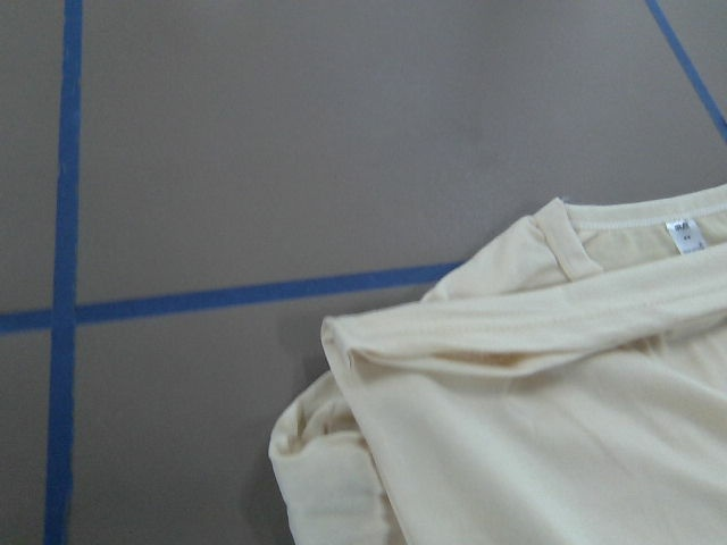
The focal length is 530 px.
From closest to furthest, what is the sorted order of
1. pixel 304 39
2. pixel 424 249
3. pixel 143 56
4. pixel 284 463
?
pixel 284 463
pixel 424 249
pixel 143 56
pixel 304 39

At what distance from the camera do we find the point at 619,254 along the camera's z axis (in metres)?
0.288

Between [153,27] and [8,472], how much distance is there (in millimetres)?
249

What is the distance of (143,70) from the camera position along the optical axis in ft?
0.980

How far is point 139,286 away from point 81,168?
0.074m

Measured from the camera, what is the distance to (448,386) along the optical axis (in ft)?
0.777

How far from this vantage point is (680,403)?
253mm

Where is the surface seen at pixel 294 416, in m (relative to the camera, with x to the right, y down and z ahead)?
(-0.030, 0.061, 0.229)

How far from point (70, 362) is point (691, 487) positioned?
0.926ft

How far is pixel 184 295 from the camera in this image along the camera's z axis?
25.0 cm

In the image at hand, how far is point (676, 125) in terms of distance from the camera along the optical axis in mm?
344

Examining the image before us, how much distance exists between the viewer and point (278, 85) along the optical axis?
0.309 m

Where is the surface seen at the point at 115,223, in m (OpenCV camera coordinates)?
(-0.122, -0.026, 0.259)

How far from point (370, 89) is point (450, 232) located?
10.4 cm

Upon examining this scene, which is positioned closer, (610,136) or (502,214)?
(502,214)

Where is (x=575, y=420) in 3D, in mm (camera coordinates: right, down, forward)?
(98, 67, 245)

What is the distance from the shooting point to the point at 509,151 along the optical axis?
31.4 cm

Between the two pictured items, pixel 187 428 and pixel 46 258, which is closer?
pixel 187 428

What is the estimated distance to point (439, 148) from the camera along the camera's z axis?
0.307 metres

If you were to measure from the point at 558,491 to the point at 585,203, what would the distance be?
0.162 m

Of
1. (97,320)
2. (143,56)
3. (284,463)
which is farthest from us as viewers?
(143,56)

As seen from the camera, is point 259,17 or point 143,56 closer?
point 143,56

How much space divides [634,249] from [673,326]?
0.046 metres
